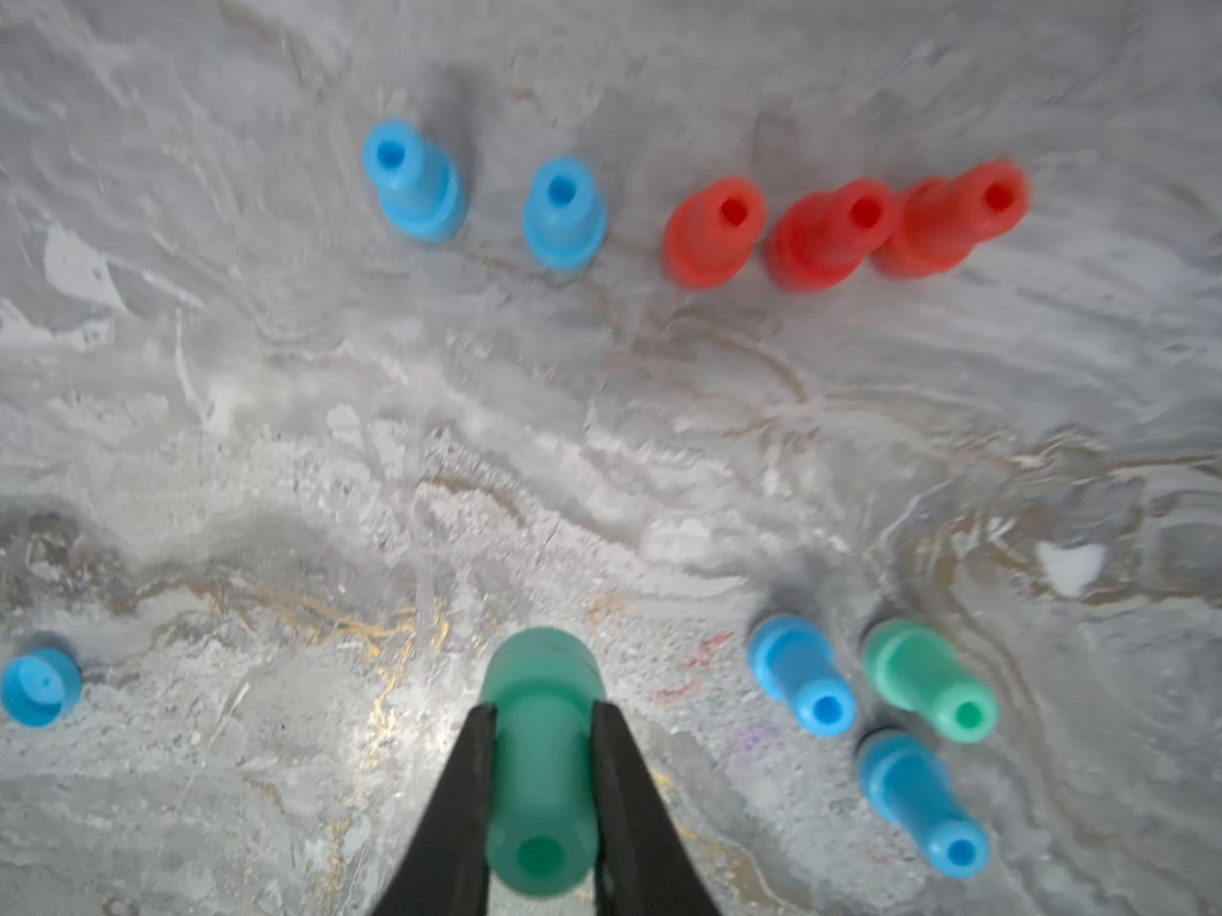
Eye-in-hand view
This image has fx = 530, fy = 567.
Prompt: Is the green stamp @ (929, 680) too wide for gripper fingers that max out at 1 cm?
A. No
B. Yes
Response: B

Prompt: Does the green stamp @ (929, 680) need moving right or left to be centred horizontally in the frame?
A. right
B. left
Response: B

